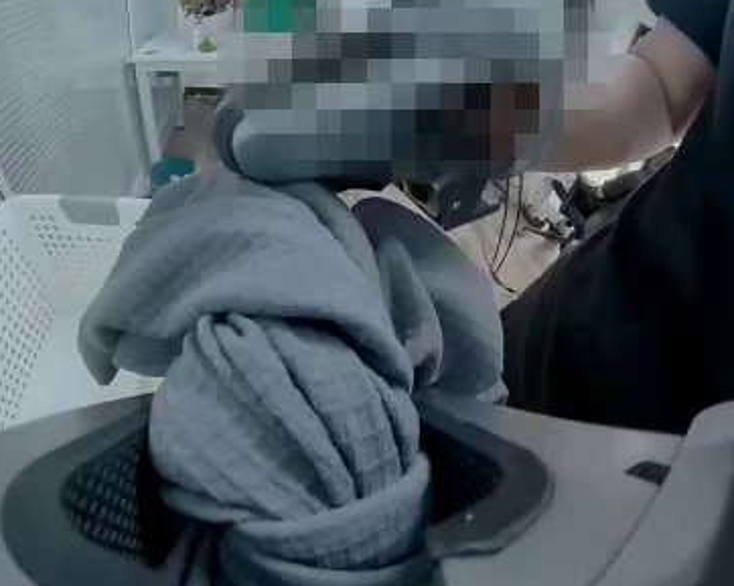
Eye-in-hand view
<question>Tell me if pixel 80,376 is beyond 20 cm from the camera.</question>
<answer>yes</answer>
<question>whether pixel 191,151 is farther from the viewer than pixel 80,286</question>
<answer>yes</answer>
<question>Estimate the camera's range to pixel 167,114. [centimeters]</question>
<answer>152.4 cm</answer>
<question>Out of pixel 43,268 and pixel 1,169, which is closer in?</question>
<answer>pixel 43,268</answer>
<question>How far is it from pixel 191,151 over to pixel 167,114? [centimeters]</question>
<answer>31.3 cm</answer>
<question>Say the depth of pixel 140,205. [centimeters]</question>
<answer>26.8 cm</answer>
